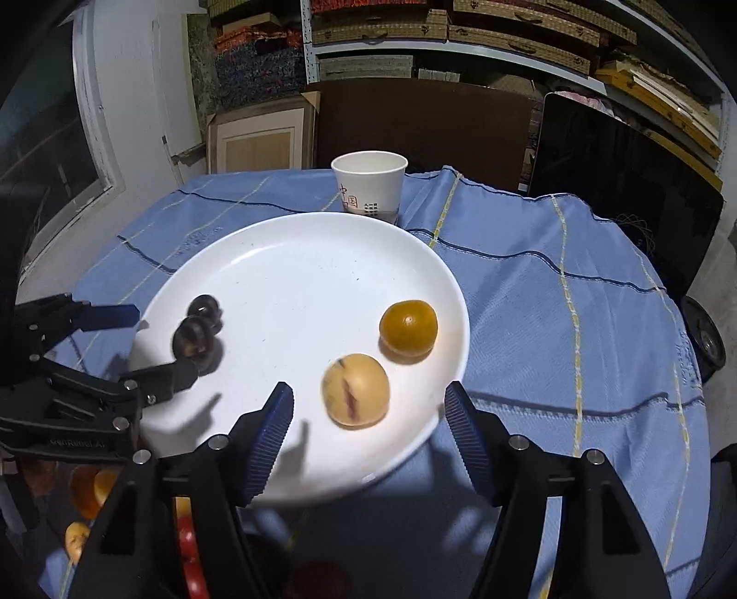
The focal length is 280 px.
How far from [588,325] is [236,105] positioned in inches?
64.53

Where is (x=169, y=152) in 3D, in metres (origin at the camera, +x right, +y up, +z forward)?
(-0.985, 0.789, 0.954)

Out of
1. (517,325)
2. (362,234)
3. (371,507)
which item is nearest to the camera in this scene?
(371,507)

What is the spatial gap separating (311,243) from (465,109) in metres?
0.931

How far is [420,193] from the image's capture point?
34.8 centimetres

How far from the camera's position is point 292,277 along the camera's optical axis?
0.248 m

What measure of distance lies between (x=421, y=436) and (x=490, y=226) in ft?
0.880

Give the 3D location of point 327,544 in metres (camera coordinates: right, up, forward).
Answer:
(-0.024, -0.127, 0.116)

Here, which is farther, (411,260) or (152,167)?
(152,167)

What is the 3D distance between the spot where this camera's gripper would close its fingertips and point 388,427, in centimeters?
3.6

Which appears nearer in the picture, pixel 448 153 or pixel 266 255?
pixel 266 255

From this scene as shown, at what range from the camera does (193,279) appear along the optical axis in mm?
230

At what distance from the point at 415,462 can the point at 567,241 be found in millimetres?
297

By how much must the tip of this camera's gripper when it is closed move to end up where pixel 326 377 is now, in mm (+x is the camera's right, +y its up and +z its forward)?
(-25, 1, 24)

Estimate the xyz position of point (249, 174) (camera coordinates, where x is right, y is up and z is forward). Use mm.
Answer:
(-232, 268, 461)

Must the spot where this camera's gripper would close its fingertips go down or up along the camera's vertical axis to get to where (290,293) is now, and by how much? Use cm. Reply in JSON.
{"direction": "up", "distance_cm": 5.4}

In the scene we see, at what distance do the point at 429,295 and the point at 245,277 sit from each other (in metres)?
0.169

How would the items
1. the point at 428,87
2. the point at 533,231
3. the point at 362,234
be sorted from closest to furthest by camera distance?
the point at 362,234
the point at 533,231
the point at 428,87

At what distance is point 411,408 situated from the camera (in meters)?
0.155

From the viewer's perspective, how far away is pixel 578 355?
0.186 meters

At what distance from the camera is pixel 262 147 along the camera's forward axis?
1044 millimetres

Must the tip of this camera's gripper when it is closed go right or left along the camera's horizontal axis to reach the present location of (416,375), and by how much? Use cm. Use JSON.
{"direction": "right", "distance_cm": 2.8}

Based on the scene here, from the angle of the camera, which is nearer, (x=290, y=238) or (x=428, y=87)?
(x=290, y=238)

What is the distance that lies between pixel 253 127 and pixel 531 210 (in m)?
1.233

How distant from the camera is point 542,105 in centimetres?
65.3

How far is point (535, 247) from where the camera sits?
0.258 meters

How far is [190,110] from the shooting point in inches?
36.81
